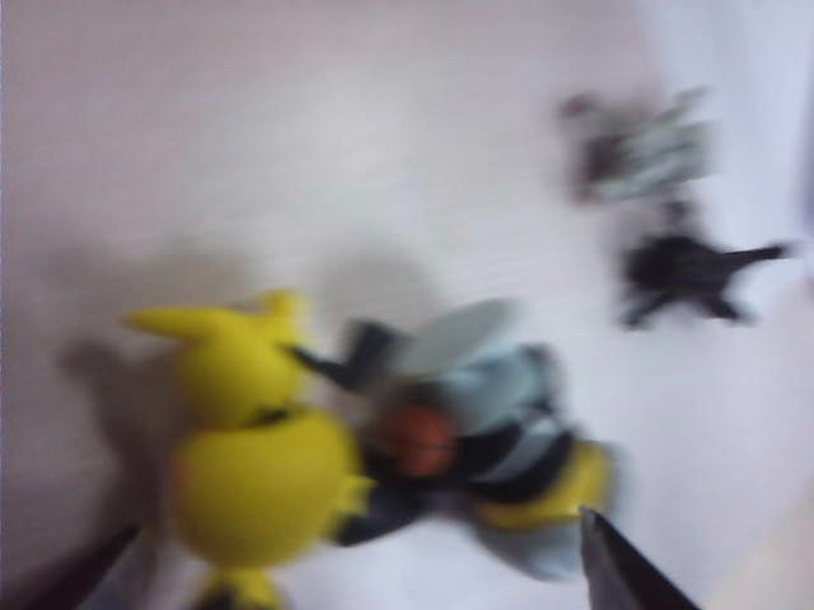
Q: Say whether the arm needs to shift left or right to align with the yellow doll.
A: Left
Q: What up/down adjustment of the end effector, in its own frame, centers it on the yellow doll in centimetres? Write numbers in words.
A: One centimetre up
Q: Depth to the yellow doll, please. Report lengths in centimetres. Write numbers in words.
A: Nine centimetres
